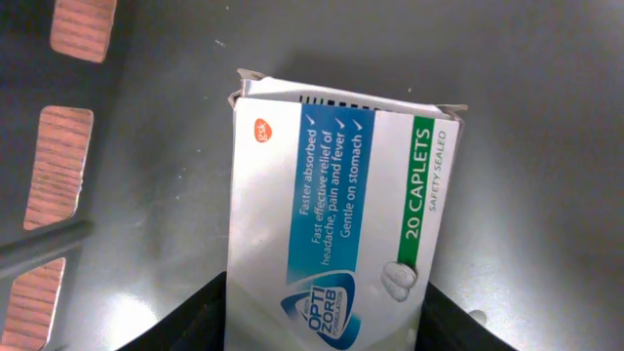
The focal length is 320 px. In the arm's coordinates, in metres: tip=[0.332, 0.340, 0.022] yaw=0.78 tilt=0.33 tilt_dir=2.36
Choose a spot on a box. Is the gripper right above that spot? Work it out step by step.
Box: at (343, 165)
Going straight down, the gripper lands at: (311, 287)
Offset right in the image ≈ 0.008 m
Offset up in the image ≈ 0.039 m
Image right, in the arm's axes = (cos(yaw), sin(yaw)) = (cos(0.78), sin(0.78)) = (0.711, 0.703)
Image up, in the arm's axes = (-sin(yaw), cos(yaw)) = (-0.703, 0.711)
Move = offset right * image right + offset up * image up = 0.008 * (0.711, 0.703) + 0.039 * (-0.703, 0.711) = (-0.022, 0.033) m
New position = tip + move = (0.332, 0.340) + (-0.022, 0.033) = (0.310, 0.373) m
Length of the move = sqrt((-0.022)^2 + 0.033^2) = 0.040 m
Lined up (within 0.02 m)? 0.040 >= 0.02, so no
